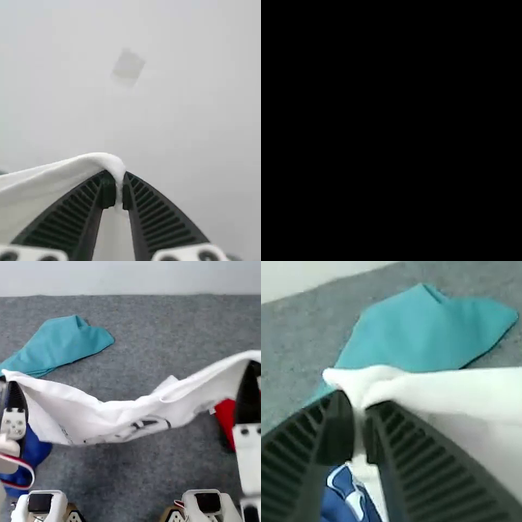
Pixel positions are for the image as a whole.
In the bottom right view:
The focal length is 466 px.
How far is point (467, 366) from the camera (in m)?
0.454
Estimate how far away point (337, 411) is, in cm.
12.2
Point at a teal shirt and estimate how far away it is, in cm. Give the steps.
Location: (423, 336)
Opposite edges: (354, 325), (507, 331)
Apparent span = sqrt((507 - 354)**2 + (331 - 325)**2) = 153 px
Physical span ~ 15.2 cm
Distance = focal length * physical span / apparent span = 466 * 15.2 / 153 = 46.3 cm
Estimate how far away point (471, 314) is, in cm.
45.4
